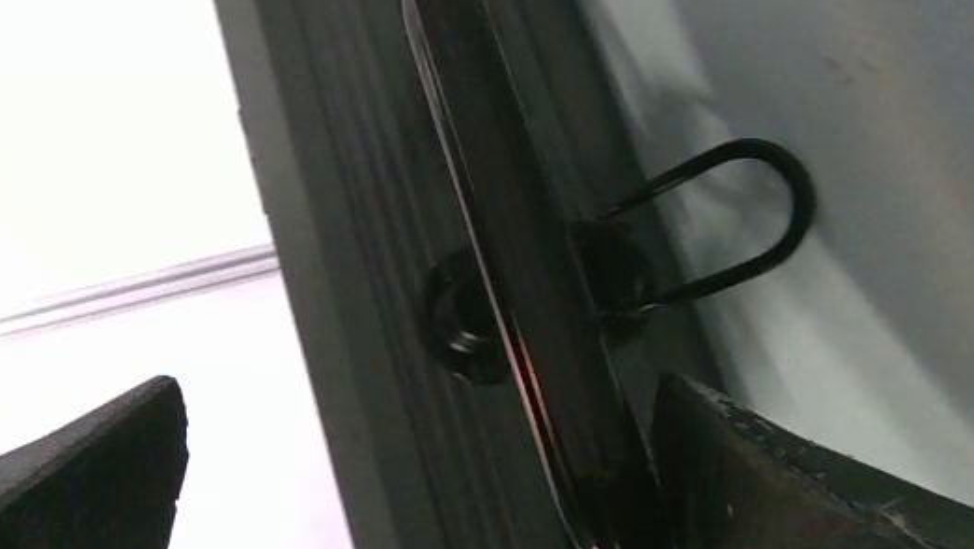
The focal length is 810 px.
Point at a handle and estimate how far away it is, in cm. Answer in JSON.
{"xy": [543, 307], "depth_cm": 12.1}
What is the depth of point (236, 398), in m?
0.95
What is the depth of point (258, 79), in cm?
21.1
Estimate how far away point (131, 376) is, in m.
0.96
